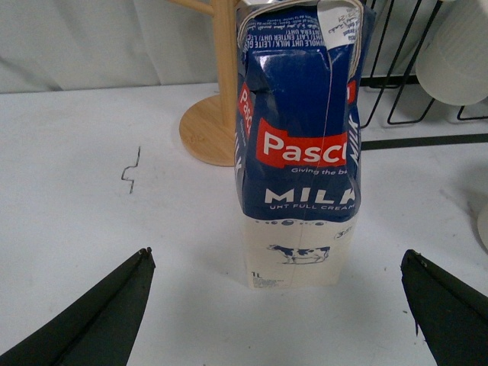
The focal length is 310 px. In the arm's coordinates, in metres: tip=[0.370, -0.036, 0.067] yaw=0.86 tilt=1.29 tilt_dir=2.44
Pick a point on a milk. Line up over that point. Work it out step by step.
Milk: pixel (301, 146)
Where the gripper would land: below the image
Offset right in the image ~ 0.011 m
Offset up in the image ~ 0.030 m
Image right, in the arm's axes = (cos(yaw), sin(yaw)) = (cos(0.86), sin(0.86)) = (0.652, 0.758)
Image up, in the arm's axes = (-sin(yaw), cos(yaw)) = (-0.758, 0.652)
Move = offset right * image right + offset up * image up = 0.011 * (0.652, 0.758) + 0.030 * (-0.758, 0.652) = (-0.016, 0.028) m
Goal = tip + move = (0.370, -0.036) + (-0.016, 0.028) = (0.354, -0.008) m
Distance to move = sqrt((-0.016)**2 + 0.028**2) = 0.032 m
Already lined up (within 0.02 m)? 0.032 >= 0.02, so no
